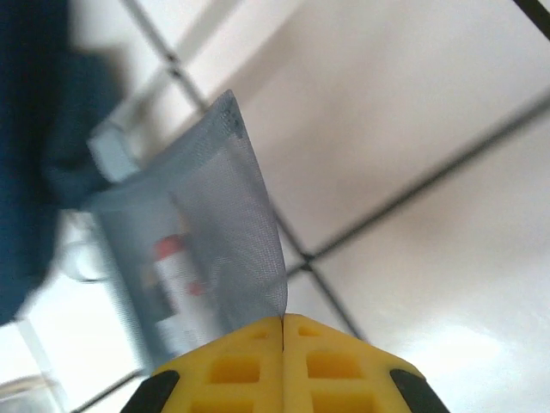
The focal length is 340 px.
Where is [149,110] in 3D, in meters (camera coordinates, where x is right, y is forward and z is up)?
(-0.058, 0.157, 0.046)

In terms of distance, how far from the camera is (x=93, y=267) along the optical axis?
0.620ft

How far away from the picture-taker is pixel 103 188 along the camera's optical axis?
6.28 inches

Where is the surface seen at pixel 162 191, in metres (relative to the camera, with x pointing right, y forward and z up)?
(-0.049, 0.148, 0.008)

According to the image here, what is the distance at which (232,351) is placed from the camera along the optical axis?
7.1 centimetres

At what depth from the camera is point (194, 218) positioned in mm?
143

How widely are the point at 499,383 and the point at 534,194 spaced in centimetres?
6.2

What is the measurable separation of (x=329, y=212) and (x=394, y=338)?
0.166 feet

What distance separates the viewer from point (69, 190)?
163 millimetres

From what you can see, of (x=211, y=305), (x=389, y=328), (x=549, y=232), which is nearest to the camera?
(x=549, y=232)

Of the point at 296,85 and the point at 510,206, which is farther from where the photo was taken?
the point at 296,85

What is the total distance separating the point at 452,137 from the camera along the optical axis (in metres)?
0.11

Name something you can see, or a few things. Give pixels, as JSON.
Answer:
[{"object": "mesh", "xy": [228, 224]}]

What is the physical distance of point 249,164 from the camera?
0.439 feet

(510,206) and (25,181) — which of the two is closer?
(510,206)

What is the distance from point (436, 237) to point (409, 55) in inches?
2.35

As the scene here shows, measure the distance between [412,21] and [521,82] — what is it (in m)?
0.04

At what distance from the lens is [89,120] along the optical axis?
0.531 feet
